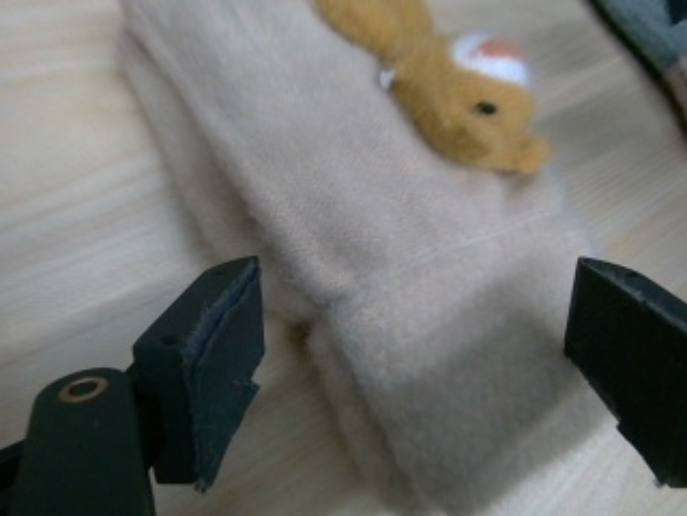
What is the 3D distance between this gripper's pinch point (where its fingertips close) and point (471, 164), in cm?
3.5

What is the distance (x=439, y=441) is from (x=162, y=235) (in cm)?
9.0

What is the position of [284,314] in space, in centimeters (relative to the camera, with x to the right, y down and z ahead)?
(-1.5, 1.5, 12.5)

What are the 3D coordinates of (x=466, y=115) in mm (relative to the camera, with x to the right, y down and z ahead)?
(30, -34, 110)

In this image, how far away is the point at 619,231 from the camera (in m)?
0.17

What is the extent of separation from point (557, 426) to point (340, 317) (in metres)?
0.06

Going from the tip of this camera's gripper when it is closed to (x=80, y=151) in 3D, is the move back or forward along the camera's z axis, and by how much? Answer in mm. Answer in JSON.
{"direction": "forward", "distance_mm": 23}

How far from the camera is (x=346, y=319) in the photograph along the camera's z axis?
10.2cm

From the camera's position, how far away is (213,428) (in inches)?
2.97

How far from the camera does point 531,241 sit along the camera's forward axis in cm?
10.7

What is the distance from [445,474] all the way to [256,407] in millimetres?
50

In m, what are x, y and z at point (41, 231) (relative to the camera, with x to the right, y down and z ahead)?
(-0.077, -0.007, 0.125)

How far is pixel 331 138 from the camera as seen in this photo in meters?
0.12

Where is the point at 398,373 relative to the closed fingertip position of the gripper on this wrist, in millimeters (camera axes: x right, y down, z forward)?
(-6, 17, -12)

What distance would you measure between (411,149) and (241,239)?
0.05 metres

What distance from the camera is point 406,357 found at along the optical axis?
0.10m

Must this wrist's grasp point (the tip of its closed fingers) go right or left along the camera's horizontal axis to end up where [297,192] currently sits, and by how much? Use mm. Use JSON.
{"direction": "left", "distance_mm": 28}

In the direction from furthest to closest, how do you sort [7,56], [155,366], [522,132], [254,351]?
[7,56] → [522,132] → [254,351] → [155,366]

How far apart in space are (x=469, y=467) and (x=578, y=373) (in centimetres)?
3.0

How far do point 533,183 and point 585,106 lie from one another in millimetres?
111

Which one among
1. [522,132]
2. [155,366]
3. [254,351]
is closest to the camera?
[155,366]

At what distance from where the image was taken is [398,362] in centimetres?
10.1

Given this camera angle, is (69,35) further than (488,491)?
Yes

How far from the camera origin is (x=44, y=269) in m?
0.12

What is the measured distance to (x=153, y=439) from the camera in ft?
0.23

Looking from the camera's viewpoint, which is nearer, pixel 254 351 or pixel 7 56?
pixel 254 351
